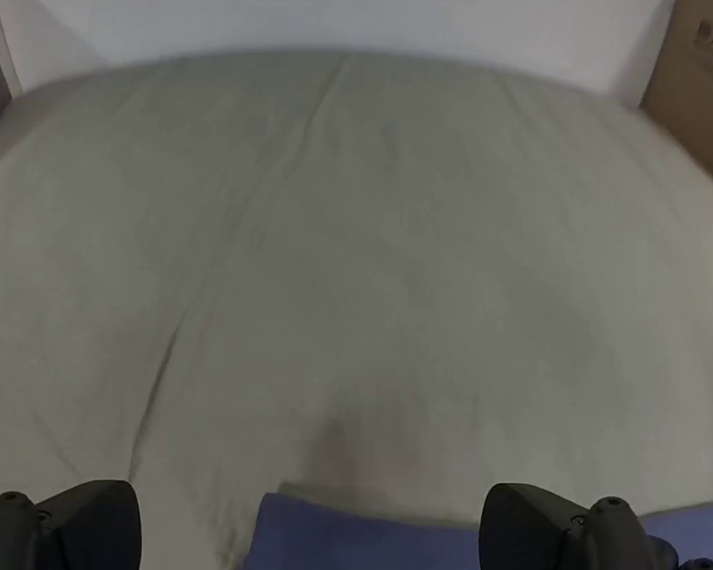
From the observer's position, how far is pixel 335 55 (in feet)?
2.02

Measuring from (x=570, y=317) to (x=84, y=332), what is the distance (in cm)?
32.2

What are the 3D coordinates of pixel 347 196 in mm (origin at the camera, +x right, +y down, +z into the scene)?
(-7, -72, 310)

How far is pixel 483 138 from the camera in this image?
0.42m

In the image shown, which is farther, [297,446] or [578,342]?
[578,342]

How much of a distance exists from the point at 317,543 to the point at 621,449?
0.18m

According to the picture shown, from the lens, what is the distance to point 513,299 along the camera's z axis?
25.2 cm

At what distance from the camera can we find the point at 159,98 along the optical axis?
1.480 feet

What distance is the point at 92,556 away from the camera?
0.06 m

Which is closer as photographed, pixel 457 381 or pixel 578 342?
pixel 457 381

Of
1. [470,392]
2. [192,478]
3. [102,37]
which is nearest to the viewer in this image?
[192,478]

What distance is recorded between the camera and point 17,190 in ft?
0.97

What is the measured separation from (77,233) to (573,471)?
1.251 feet

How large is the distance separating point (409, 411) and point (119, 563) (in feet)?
0.49

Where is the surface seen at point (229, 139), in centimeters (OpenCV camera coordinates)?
(-12.7, -15.2, 36.6)

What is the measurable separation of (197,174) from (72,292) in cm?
15.5

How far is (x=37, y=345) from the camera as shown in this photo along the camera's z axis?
185 millimetres

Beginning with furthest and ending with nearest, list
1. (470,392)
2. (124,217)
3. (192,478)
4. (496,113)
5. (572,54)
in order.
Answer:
(572,54)
(496,113)
(124,217)
(470,392)
(192,478)

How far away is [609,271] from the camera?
0.944 ft

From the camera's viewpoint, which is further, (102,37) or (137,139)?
(102,37)

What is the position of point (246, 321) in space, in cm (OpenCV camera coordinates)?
(-6.4, 2.1, 21.7)

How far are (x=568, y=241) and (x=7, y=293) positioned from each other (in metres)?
0.46

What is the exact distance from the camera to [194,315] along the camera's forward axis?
215 millimetres
